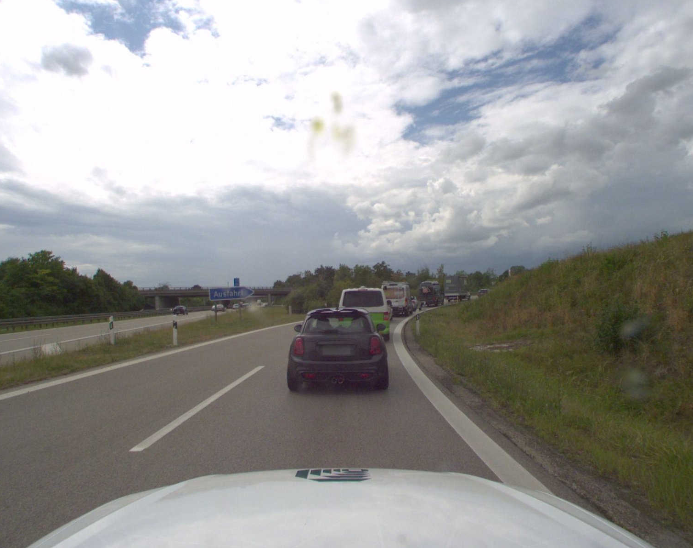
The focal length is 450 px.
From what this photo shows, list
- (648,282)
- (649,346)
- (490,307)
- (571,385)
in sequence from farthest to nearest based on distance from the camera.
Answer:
(490,307) → (648,282) → (649,346) → (571,385)

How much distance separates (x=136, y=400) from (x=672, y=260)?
1387 cm

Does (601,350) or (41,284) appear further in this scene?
(41,284)

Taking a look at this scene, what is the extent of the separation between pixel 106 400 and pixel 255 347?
7576mm

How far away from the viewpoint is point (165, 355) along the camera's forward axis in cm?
1254

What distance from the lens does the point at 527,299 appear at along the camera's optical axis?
20250mm

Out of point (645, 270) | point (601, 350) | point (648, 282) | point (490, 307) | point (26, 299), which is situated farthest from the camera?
point (26, 299)

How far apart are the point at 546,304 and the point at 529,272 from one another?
1036 cm

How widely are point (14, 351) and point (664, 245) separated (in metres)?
21.6

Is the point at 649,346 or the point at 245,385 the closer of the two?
the point at 245,385

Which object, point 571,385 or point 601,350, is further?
point 601,350

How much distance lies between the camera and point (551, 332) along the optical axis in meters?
13.5

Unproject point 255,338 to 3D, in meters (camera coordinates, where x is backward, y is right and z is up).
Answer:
(-18.04, -3.80, -2.64)

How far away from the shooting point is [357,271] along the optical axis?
258 ft

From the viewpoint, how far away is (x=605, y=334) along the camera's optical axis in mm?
10103

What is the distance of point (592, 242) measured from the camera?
734 inches

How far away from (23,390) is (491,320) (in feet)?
61.8

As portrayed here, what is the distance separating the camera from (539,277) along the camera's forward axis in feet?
71.3

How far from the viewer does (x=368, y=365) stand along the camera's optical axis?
731cm

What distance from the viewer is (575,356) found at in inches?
400

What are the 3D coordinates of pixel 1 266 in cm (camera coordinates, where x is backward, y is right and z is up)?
(-7485, -6026, 119)

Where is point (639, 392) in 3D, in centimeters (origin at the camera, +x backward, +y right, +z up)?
(-769, 494, -200)

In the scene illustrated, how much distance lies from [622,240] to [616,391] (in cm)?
1030
